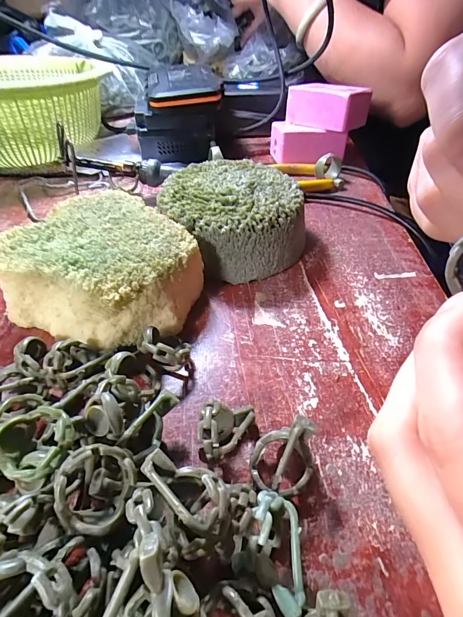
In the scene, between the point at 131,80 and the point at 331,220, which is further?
the point at 131,80

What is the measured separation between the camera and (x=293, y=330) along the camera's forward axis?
7.98 inches

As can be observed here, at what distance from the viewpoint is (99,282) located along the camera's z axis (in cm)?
17.3

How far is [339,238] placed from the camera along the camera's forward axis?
0.270m

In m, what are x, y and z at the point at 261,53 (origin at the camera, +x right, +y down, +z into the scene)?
(0.044, -0.377, 0.502)

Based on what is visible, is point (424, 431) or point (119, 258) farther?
point (119, 258)

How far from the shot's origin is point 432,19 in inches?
13.57

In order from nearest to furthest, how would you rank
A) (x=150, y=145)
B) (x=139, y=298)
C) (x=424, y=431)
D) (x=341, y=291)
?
(x=424, y=431) < (x=139, y=298) < (x=341, y=291) < (x=150, y=145)

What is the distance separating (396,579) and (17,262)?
0.218 m

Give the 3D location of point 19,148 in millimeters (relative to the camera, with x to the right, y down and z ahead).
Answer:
(-199, -151, 319)

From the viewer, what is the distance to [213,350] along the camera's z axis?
0.192 meters

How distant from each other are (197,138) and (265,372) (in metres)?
0.273

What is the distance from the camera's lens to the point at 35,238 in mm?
201

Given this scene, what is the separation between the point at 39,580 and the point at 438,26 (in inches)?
20.60

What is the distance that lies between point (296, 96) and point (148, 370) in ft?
1.003

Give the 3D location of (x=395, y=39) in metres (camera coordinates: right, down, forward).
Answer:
(0.175, -0.288, 0.362)

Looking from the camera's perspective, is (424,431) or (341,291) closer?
(424,431)

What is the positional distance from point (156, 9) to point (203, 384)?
63.8 centimetres

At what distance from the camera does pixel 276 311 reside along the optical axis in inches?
8.43

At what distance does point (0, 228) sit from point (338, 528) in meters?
0.318

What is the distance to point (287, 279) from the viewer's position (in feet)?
0.771

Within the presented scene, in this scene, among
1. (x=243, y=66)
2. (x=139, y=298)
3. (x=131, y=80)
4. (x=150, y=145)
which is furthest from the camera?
(x=243, y=66)

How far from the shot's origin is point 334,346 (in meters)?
0.194
